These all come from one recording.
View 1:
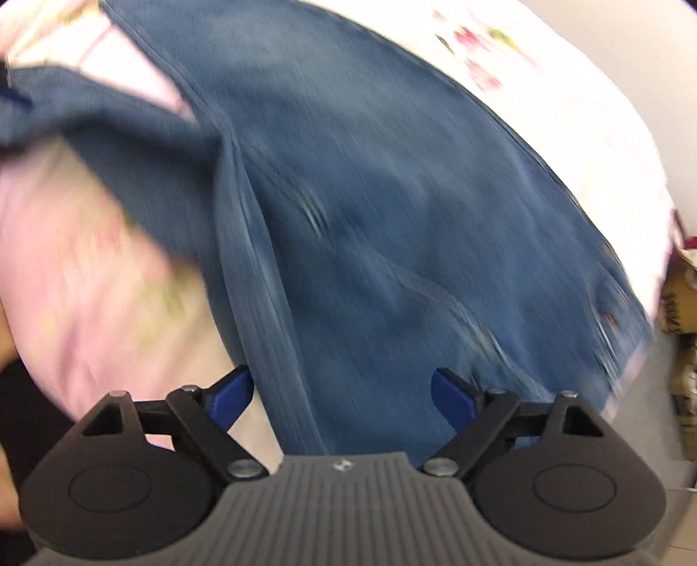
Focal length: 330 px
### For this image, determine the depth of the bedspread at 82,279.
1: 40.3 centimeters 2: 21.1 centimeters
2

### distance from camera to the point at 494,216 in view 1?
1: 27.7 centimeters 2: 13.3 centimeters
1

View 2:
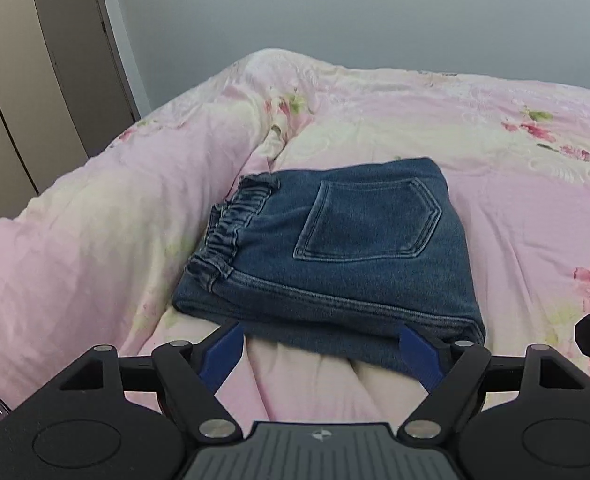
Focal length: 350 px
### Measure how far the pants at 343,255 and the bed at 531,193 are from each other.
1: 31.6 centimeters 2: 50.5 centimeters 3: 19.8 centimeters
1

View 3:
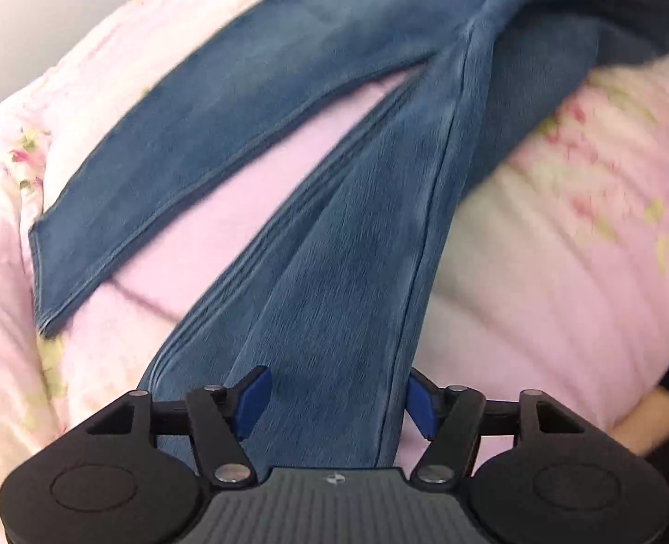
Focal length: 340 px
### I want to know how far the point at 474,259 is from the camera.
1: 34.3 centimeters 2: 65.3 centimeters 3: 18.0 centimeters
3

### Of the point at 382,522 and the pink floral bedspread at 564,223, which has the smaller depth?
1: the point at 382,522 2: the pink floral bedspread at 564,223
1

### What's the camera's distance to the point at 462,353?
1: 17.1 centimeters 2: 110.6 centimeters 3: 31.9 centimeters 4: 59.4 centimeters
1

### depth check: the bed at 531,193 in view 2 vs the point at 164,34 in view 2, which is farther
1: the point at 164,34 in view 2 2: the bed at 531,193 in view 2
1

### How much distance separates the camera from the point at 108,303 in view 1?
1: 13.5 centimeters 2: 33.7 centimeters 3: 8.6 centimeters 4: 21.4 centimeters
4

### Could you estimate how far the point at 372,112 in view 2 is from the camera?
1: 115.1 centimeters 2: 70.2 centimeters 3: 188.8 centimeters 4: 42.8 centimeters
2

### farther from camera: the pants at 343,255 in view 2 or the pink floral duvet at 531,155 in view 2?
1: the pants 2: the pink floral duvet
2

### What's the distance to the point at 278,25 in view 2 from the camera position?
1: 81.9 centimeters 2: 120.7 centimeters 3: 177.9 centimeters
3

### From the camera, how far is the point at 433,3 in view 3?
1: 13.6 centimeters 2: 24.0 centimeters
2

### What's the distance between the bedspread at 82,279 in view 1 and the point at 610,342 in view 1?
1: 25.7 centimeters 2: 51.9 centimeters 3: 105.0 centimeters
2

